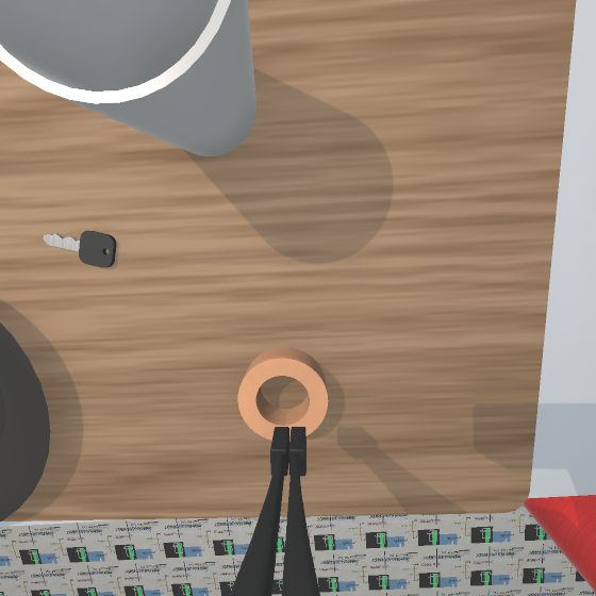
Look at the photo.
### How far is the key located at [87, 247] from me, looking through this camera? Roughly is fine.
Somewhere near 7 inches.

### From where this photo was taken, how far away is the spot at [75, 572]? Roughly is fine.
About 50 inches from the camera.

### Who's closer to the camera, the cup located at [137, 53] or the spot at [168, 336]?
The cup located at [137, 53].

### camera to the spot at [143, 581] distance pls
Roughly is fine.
It's roughly 50 inches from the lens.

